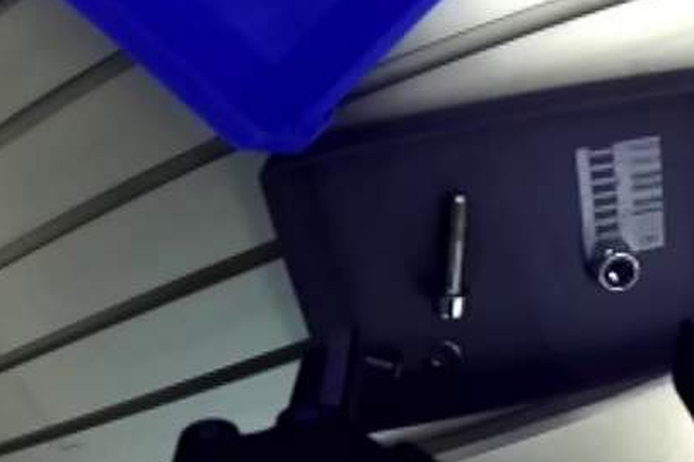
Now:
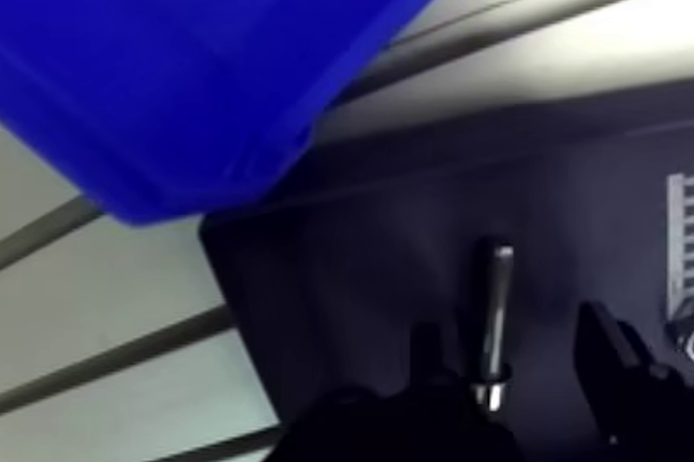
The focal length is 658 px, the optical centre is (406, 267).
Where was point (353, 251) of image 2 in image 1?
[358, 202]
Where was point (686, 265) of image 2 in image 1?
[596, 216]
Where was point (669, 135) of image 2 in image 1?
[575, 121]
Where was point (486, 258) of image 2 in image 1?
[449, 204]
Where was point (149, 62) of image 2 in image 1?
[234, 65]
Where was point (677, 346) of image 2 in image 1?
[593, 277]
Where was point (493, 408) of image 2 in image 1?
[456, 316]
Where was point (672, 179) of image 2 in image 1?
[580, 152]
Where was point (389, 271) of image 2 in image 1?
[382, 217]
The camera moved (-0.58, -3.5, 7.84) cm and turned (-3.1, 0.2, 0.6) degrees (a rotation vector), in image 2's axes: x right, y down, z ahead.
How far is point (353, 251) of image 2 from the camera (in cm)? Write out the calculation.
In image 1: (358, 202)
Lens distortion: small
With the camera's turn undone = (358, 202) rotated by (3.1, -0.2, -0.6) degrees = (354, 166)
Shift in y = 166 - 251 = -85 px
Pixels from centre = 166 - 267 = -101 px
Depth = (focal length · move down - pixels from centre · move ahead) / shift = (658 · (-3.5) - (-101) · 7.84) / (-85) = (-2303 - (-791.84)) / (-85) = -1511.16 / (-85) = 17.8 cm
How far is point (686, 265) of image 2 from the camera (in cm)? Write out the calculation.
In image 1: (596, 216)
Lens distortion: too large to triangulate
Depth by eye ≈ 18.1 cm
